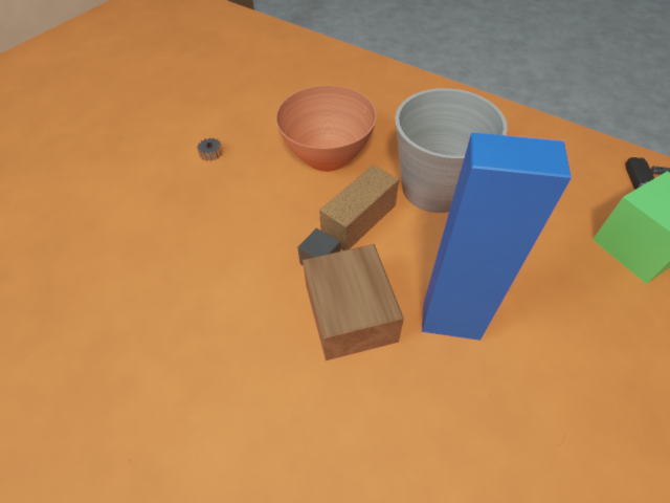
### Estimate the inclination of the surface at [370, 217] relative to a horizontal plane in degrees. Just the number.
90

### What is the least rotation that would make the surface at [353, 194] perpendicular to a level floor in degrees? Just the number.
90

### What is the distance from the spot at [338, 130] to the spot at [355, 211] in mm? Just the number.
137

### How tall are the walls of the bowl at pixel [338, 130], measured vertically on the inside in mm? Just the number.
48

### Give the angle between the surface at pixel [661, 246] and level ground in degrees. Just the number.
90

